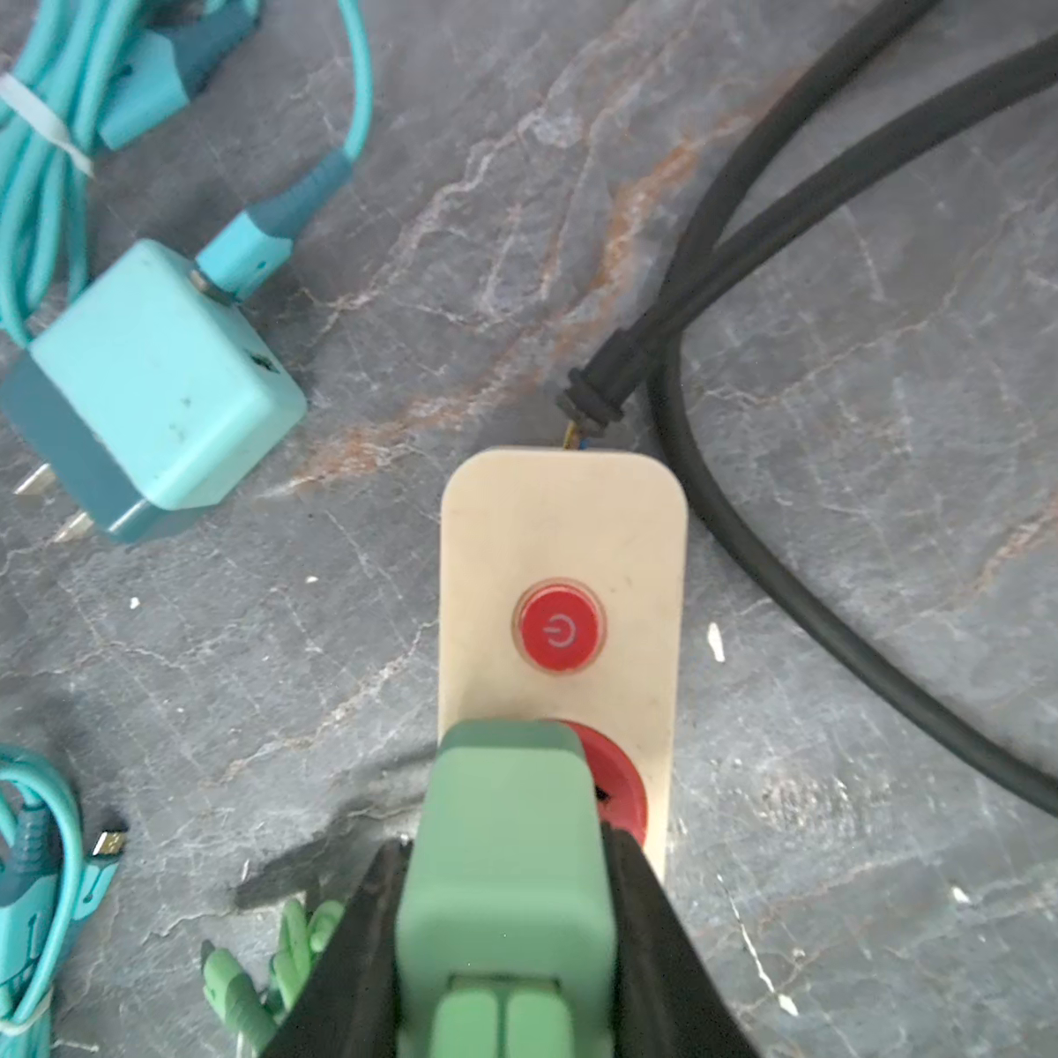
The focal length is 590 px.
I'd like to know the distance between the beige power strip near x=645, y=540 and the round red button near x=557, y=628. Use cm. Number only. 2.3
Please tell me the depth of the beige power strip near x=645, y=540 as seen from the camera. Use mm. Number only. 111
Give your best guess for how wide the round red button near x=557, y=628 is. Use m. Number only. 0.018
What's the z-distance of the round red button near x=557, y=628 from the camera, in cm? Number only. 11.2
